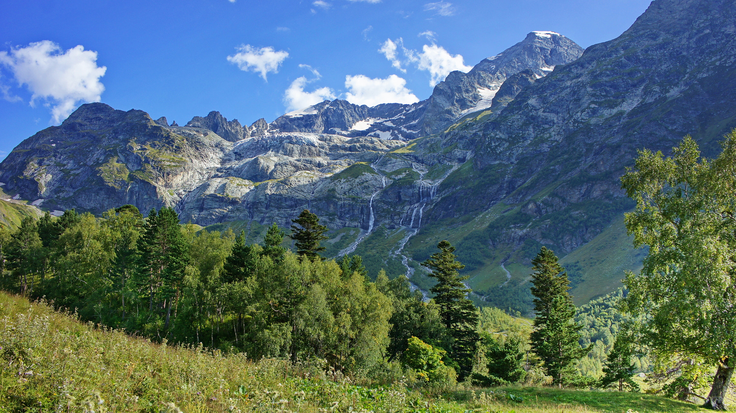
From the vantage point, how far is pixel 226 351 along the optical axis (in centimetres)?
3325

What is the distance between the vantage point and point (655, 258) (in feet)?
68.5

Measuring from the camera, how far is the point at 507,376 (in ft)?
126

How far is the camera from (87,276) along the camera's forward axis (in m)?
52.6

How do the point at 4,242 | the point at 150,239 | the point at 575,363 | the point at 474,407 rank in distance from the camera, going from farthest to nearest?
the point at 4,242 > the point at 150,239 > the point at 575,363 > the point at 474,407

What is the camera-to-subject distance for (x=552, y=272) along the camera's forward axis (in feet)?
147

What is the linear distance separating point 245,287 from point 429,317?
23.9 m

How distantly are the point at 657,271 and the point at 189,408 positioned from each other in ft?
88.0

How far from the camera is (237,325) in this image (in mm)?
41125

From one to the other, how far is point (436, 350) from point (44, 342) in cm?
3550

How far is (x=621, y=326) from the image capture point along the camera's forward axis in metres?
22.1

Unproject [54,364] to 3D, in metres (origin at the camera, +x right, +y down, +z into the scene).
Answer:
(-8.03, 4.04, 8.34)

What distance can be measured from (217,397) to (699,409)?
23478mm

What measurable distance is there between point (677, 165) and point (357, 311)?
1157 inches

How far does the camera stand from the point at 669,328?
18.7m

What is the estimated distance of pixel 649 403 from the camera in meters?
18.0

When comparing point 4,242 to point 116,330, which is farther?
point 4,242

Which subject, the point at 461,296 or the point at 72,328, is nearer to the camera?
the point at 72,328

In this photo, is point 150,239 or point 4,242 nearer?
point 150,239

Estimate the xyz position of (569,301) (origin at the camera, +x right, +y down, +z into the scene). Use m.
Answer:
(28.90, 13.66, 46.78)

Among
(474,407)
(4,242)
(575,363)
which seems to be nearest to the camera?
(474,407)

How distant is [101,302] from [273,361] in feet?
156

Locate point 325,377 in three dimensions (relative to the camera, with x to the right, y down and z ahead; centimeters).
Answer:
(-195, 776, 1480)
